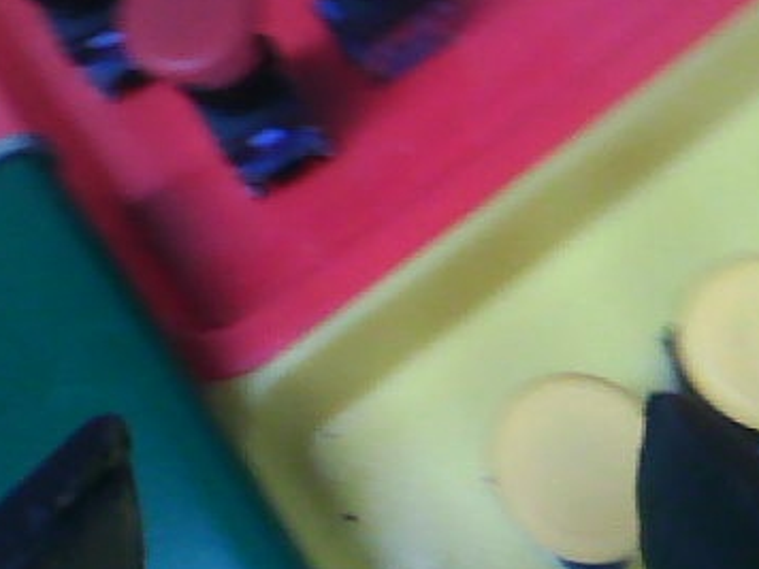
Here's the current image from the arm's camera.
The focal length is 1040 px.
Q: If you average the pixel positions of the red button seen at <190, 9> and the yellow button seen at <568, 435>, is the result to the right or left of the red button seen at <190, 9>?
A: Right
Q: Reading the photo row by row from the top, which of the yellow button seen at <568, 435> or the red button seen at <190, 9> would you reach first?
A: The red button
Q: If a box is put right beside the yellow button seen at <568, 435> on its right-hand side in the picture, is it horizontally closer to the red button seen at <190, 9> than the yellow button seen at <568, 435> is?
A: No
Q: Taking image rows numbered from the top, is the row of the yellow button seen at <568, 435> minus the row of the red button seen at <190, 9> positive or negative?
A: Positive
